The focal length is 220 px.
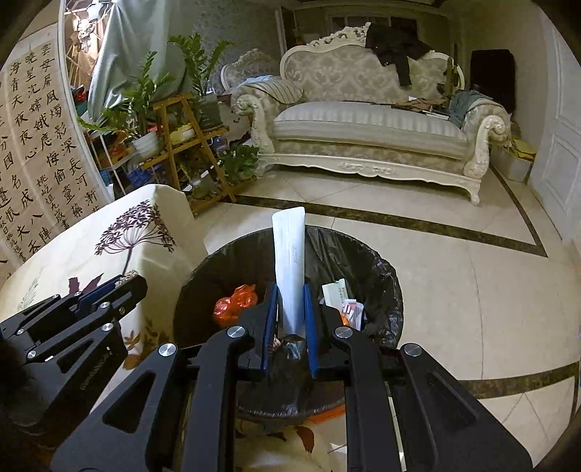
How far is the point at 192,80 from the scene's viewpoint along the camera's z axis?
96.1 centimetres

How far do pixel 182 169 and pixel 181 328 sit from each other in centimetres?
118.6

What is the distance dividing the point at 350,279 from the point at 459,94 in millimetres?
1648

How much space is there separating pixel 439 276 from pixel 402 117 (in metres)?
0.90

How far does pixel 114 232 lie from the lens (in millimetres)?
265

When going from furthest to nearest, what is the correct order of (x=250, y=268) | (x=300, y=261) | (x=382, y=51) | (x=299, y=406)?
(x=382, y=51) → (x=250, y=268) → (x=299, y=406) → (x=300, y=261)

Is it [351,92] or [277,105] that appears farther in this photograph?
[351,92]

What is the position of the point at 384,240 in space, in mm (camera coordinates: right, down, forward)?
(459, 32, 1038)

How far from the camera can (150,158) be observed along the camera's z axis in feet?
3.27

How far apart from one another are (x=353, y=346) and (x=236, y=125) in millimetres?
2638

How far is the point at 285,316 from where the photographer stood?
0.360 feet

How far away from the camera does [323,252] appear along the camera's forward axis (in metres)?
0.33

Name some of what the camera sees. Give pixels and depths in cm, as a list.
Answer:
- flat white squeezed-out tube [289, 261]: 12.8 cm
- red-orange bag scrap [234, 302]: 29.6 cm

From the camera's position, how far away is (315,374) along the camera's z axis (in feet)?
0.21

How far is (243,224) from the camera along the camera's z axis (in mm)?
1260

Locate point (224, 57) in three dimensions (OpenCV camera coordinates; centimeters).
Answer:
(-92.7, -246.9, 229.7)

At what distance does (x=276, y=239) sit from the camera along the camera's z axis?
14.1 cm

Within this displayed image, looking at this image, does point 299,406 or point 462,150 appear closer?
point 299,406
